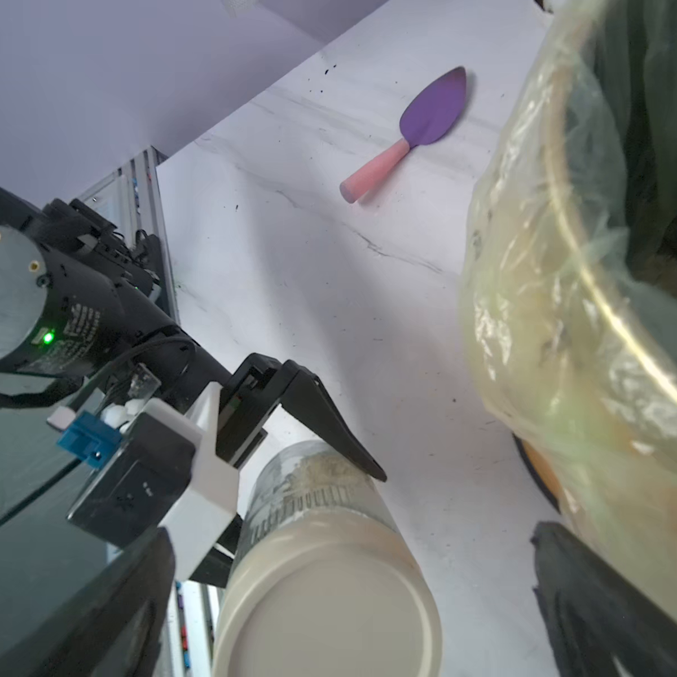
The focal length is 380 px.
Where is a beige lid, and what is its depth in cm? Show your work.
Position in the image: (330, 607)
Edges: (225, 593), (430, 593)
Size in pixels = 430 - 225 = 205 px
Physical size ≈ 7.0 cm
Distance = focal length × physical size / size in pixels = 380 × 7.0 / 205 = 13.0 cm
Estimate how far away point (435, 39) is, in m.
0.53
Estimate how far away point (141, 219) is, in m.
0.63
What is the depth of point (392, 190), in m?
0.46
